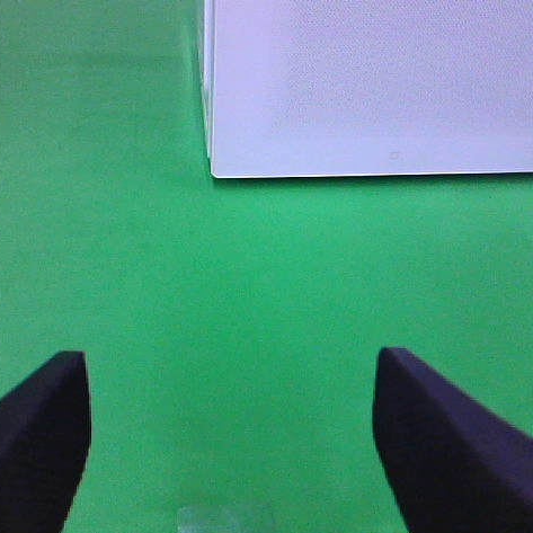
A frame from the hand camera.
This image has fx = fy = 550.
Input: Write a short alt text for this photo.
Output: Two dark gripper fingers reach over a green surface toward a pale, flat-sided object at the top.
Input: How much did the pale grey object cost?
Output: Can't tell from the photo
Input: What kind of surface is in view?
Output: A plain green surface
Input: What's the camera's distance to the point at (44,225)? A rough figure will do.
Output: 50 cm
